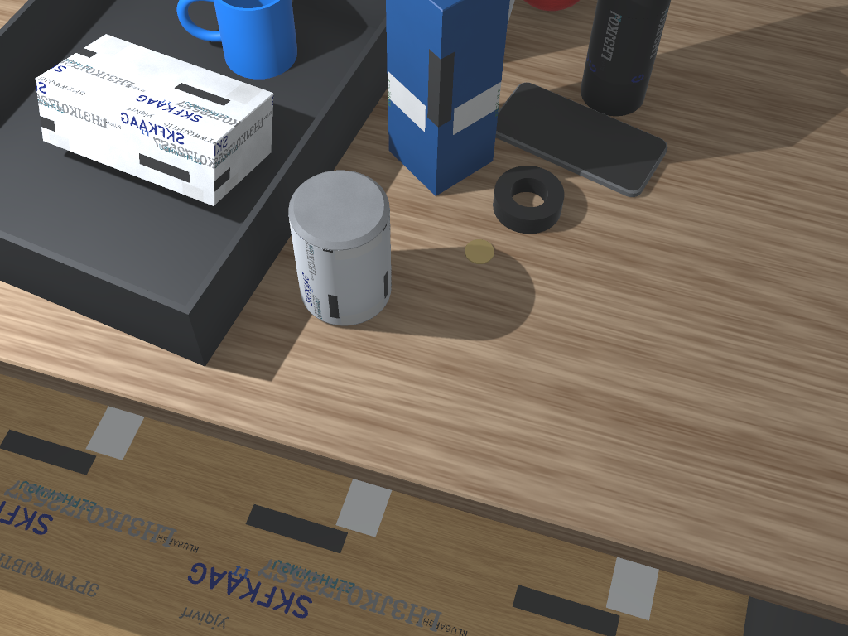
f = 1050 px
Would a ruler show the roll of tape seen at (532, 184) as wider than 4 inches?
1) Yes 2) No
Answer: 2
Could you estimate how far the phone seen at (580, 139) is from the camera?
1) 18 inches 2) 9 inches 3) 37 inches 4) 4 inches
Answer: 3
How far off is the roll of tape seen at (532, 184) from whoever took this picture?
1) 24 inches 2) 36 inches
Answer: 2
